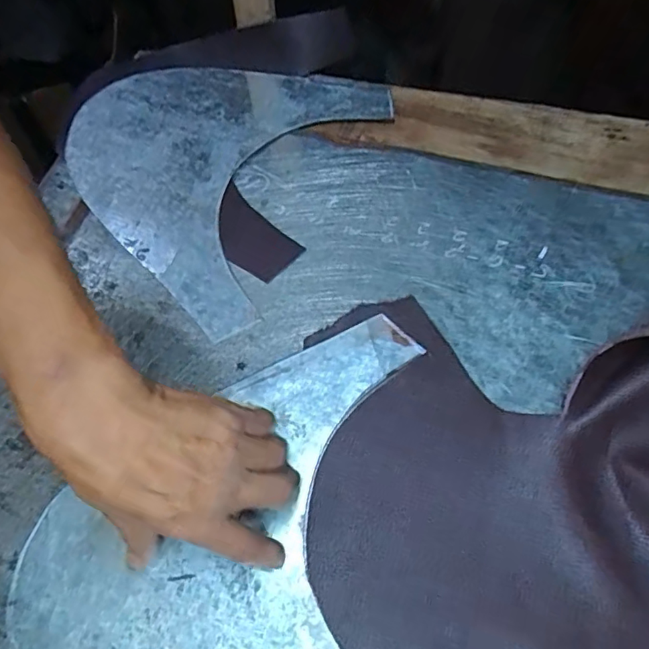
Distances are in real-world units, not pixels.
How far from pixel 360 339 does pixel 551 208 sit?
20.4cm

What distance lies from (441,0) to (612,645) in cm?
97.0

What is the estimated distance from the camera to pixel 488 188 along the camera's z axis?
0.474m

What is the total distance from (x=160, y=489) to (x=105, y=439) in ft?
0.128

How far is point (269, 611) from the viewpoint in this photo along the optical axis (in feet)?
1.066

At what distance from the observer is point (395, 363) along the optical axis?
1.308ft

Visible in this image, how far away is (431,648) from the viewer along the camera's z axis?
1.042 ft

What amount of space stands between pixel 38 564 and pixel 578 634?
13.46 inches

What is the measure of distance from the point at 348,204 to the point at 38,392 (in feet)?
1.016

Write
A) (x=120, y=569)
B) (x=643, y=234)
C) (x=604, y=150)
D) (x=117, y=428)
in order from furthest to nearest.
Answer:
(x=604, y=150) > (x=643, y=234) > (x=120, y=569) > (x=117, y=428)

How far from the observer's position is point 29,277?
0.259m

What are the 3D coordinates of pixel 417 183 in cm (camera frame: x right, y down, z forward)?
(8.3, -12.5, 47.6)

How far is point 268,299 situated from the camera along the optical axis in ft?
1.431

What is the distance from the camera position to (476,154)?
0.496 m

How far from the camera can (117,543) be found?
1.130ft

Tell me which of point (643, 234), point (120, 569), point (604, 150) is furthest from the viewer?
point (604, 150)

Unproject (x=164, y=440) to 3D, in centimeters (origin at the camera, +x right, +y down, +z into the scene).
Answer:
(-8.0, 5.8, 26.1)

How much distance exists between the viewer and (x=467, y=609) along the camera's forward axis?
12.90 inches

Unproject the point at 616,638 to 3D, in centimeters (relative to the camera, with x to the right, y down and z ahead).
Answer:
(17.4, 18.7, 31.8)

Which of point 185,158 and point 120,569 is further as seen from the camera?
point 185,158

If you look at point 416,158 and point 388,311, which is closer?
point 388,311

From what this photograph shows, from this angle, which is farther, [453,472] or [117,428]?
[453,472]

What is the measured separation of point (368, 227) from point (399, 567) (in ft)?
0.886
